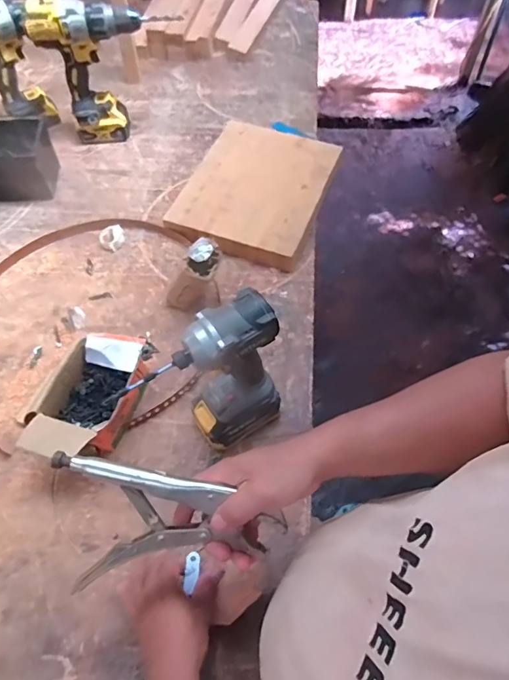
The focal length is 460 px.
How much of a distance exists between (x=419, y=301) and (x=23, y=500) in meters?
1.554

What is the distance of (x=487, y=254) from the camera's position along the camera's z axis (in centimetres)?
198.5

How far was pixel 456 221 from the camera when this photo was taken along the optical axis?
213.1 centimetres

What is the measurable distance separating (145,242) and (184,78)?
0.568 metres

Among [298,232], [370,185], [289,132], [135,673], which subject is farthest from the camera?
[370,185]

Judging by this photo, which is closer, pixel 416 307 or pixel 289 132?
pixel 289 132

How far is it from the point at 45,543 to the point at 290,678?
413 millimetres

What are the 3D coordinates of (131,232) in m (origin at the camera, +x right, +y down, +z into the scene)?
(-0.233, -0.204, 0.897)

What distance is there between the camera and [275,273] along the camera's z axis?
2.772 feet

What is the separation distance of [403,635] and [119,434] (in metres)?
0.506

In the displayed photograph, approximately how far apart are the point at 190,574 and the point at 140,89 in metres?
1.126

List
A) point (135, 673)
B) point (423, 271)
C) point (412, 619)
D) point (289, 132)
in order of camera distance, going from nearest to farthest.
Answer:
point (412, 619) < point (135, 673) < point (289, 132) < point (423, 271)

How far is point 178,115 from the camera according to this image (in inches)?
44.47

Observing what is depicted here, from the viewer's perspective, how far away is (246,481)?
1.316 ft

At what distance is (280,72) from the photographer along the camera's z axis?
4.008 ft

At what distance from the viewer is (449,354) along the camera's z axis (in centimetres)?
176.3

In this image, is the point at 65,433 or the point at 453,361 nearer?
the point at 65,433

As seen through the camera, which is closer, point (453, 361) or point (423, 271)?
point (453, 361)

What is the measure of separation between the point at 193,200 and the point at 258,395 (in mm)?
440

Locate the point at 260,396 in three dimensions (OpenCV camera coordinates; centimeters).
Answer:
(0.9, 7.7, 62.8)

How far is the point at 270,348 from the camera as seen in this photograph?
0.763m

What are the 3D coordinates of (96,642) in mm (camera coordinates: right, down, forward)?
(-184, 354, 535)

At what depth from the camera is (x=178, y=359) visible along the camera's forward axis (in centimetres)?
49.8
